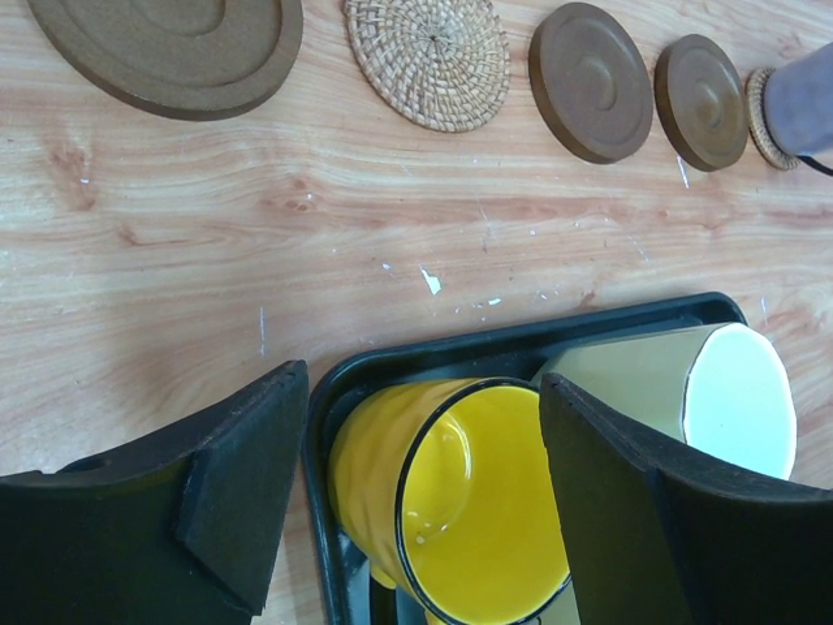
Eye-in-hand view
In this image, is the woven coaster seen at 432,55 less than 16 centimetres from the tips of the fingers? No
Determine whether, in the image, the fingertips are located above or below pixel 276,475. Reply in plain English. In the image, the fingertips are above pixel 276,475.
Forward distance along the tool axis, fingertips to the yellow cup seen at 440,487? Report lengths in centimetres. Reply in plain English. The along-axis distance from the fingertips to the yellow cup seen at 440,487 works out to 1.5 centimetres.
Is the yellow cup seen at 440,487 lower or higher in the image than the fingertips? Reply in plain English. In the image, the yellow cup seen at 440,487 appears lower than the fingertips.
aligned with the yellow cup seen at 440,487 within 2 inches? No
